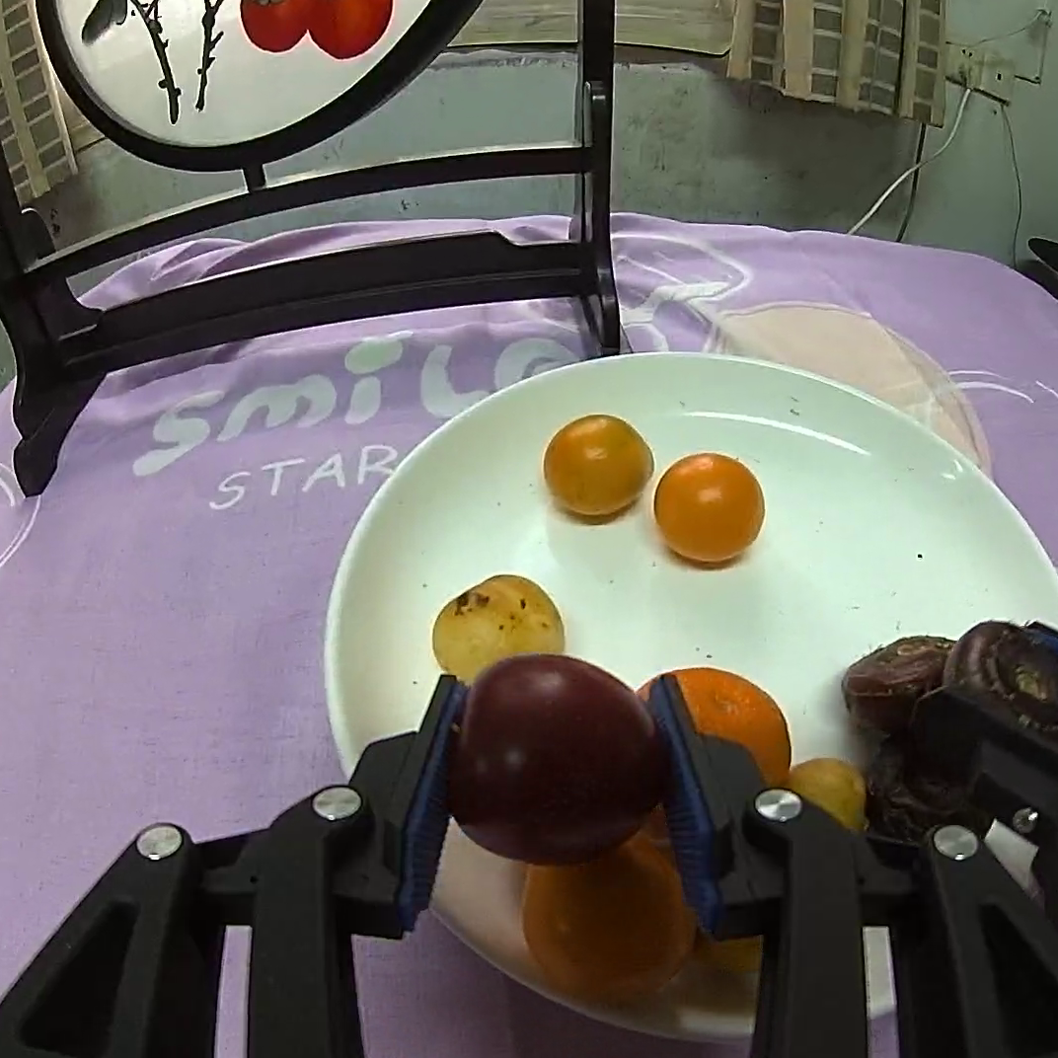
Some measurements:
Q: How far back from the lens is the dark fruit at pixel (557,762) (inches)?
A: It's roughly 3.5 inches from the lens.
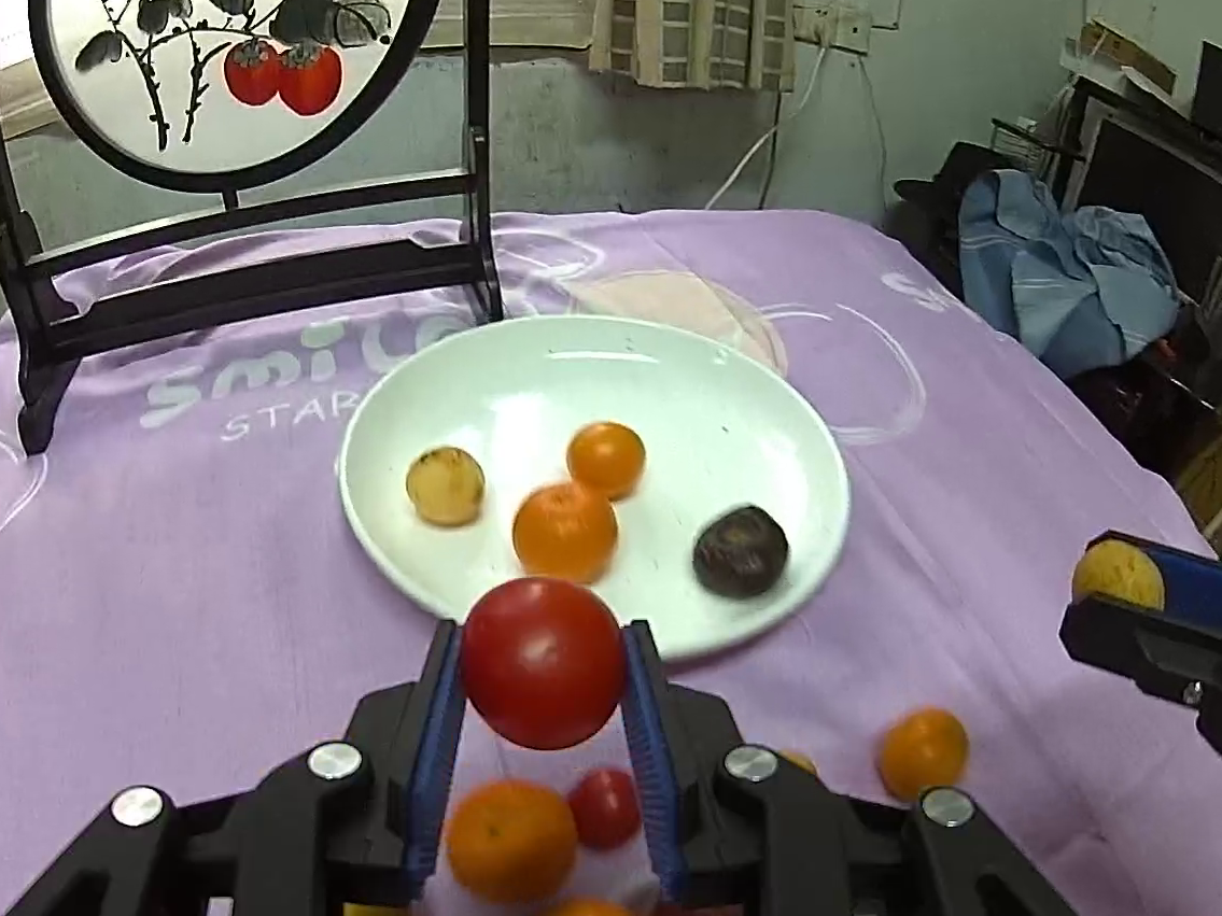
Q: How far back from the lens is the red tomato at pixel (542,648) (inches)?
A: It's roughly 4.1 inches from the lens.
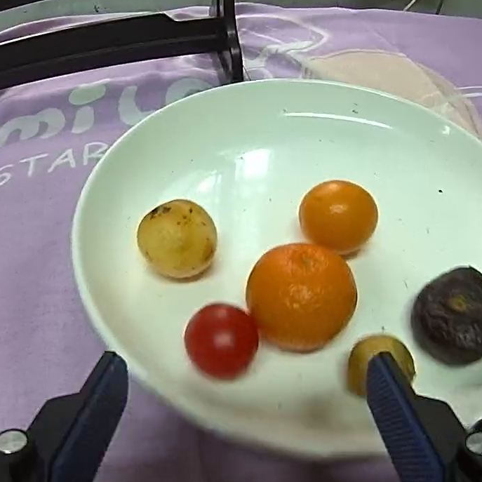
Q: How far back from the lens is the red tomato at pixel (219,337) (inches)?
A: It's roughly 6.2 inches from the lens.
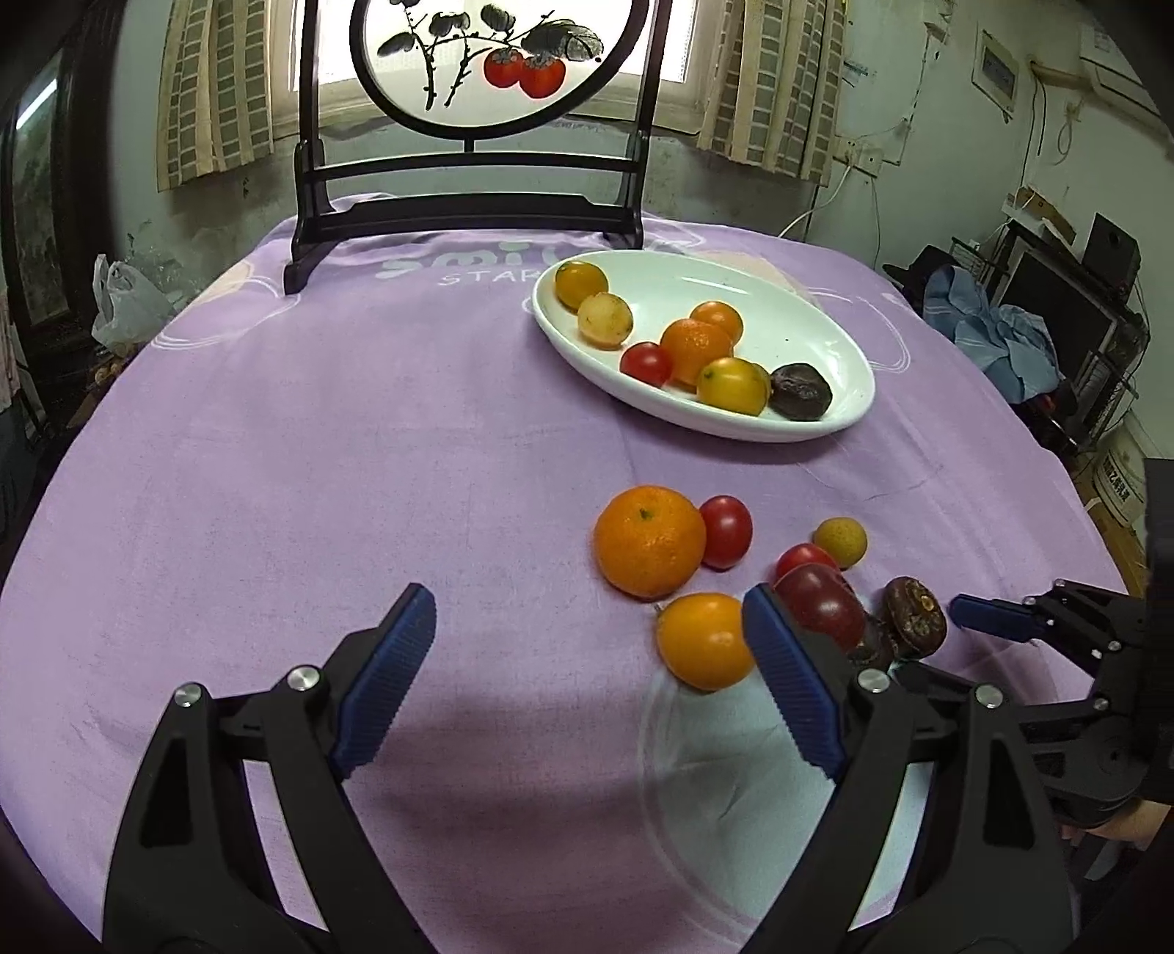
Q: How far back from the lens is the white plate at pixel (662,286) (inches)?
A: It's roughly 14.6 inches from the lens.
